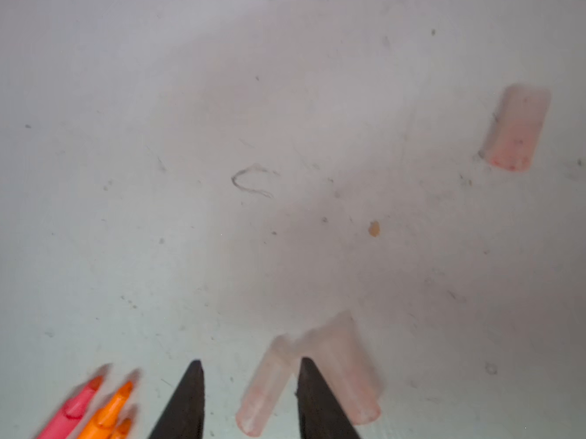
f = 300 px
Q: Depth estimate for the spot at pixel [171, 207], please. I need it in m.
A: approximately 0.190 m
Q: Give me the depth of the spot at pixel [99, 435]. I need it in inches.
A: approximately 6.3 in
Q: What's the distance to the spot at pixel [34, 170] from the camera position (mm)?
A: approximately 211 mm
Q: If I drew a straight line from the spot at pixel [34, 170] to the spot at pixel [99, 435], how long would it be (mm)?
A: approximately 193 mm
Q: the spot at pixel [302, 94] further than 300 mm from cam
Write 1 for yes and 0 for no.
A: 0
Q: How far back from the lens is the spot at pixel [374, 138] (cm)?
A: approximately 18.1 cm
